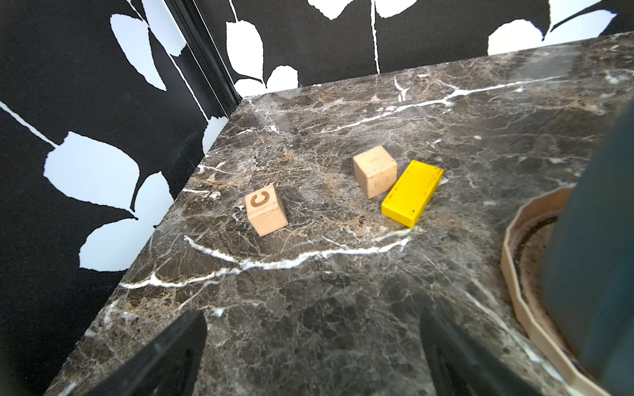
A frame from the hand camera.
<question>From the image, estimate how long the yellow block really is. A rough figure will do. Say it as you would aloud.</question>
<answer>Six centimetres.</answer>
<question>Find the depth of the yellow block. A rough figure will do. Say it as you would aloud.</question>
<answer>Nineteen centimetres.</answer>
